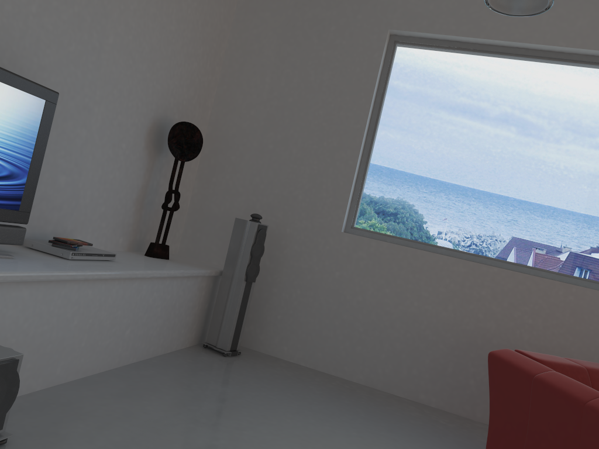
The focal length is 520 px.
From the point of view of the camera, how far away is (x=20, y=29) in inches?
112

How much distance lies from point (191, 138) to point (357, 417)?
249cm

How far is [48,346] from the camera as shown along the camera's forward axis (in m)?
2.71

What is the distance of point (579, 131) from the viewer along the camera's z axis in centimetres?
410

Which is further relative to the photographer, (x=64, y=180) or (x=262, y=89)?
(x=262, y=89)

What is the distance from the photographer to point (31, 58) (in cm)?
294

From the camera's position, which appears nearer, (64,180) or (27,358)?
(27,358)

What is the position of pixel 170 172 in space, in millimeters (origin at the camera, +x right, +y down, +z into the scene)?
(-1121, -455, 4508)

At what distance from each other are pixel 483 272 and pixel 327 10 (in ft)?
8.72

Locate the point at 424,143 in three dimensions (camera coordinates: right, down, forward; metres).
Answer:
(1.08, -0.69, 4.45)

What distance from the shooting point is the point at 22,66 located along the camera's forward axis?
290 cm

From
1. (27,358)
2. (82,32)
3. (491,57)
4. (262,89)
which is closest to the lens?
(27,358)

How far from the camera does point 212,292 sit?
14.5 feet

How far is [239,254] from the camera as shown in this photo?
424cm

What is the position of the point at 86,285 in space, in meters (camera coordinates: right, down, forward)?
(-1.19, 0.34, 2.89)

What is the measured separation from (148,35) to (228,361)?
255 centimetres

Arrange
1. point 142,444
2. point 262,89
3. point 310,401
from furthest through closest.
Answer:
point 262,89, point 310,401, point 142,444

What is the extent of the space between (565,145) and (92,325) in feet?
12.1

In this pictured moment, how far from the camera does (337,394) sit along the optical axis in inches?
152

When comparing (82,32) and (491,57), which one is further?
(491,57)

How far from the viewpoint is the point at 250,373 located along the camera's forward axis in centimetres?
390

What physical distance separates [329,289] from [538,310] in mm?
1652

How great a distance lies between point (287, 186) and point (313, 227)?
0.44 metres
